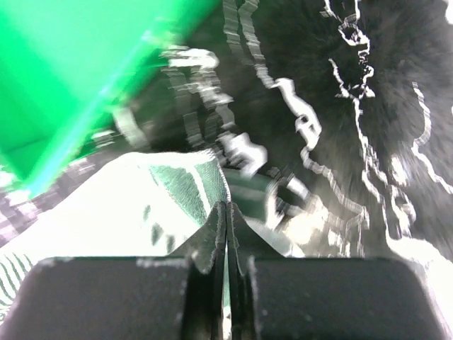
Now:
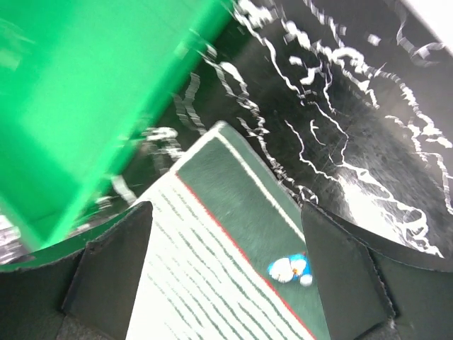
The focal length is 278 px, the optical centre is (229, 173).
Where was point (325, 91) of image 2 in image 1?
out of view
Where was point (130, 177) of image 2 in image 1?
[140, 112]
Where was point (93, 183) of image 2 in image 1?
[82, 127]
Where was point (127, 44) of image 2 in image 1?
out of view
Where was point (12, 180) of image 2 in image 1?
out of view
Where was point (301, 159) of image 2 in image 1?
[413, 153]
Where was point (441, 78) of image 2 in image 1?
out of view
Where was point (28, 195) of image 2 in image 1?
[3, 111]
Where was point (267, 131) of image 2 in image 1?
[373, 95]
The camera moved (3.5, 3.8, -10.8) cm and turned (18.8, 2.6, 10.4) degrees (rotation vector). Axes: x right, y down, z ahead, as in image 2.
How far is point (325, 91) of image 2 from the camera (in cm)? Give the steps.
In image 1: out of view, so can't triangulate
Estimated depth ≈ 26.4 cm
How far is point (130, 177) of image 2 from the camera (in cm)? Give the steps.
In image 1: (140, 112)
Lens distortion: small
With the camera's turn undone = (140, 112) rotated by (-18.8, -2.6, -10.4) degrees = (125, 222)
Disparity in y = 222 − 177 = 45 px
Pixels from centre = 222 − 173 = 49 px
Depth = (focal length × move down − pixels from centre × move ahead) ÷ disparity = (278 × 3.8 − 49 × (-10.8)) ÷ 45 = (1056.4 − (-529.2)) ÷ 45 = 1585.6 ÷ 45 = 35.2 cm
